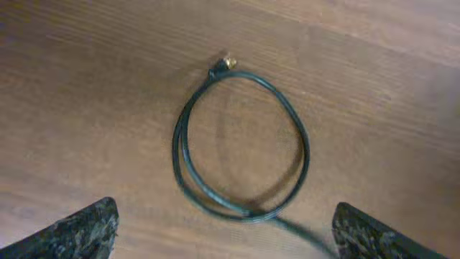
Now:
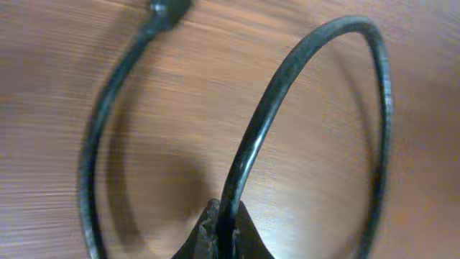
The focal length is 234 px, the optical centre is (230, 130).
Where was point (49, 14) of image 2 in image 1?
[243, 101]
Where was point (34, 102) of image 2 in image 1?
[233, 136]
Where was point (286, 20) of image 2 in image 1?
[350, 111]
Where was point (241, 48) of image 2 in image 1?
[324, 123]
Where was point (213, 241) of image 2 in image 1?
on the gripper
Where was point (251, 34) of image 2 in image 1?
[330, 117]
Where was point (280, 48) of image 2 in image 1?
[345, 125]
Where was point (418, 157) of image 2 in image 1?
[439, 205]
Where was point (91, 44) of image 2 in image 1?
[257, 115]
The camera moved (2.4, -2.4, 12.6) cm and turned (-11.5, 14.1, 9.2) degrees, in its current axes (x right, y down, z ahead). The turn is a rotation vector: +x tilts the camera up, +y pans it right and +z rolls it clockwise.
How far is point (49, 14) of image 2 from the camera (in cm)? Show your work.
In image 1: (243, 101)
Lens distortion: small
Corrected for the turn = (243, 101) rotated by (11.5, -14.1, -9.2) degrees = (175, 53)
Disparity in x = 175 - 49 = 126 px
Pixels from centre = 175 - 230 = -55 px
Depth = (focal length * move right - pixels from centre * move ahead) / disparity = (234 * 2.4 - (-55) * 12.6) / 126 = (561.6 - (-693)) / 126 = 1254.6 / 126 = 10.0 cm
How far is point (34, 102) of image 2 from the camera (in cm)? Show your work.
In image 1: (233, 136)
Lens distortion: small
Corrected for the turn = (233, 136) rotated by (11.5, -14.1, -9.2) degrees = (171, 92)
Disparity in x = 171 - 34 = 137 px
Pixels from centre = 171 - 230 = -59 px
Depth = (focal length * move right - pixels from centre * move ahead) / disparity = (234 * 2.4 - (-59) * 12.6) / 137 = (561.6 - (-743.4)) / 137 = 1305 / 137 = 9.5 cm
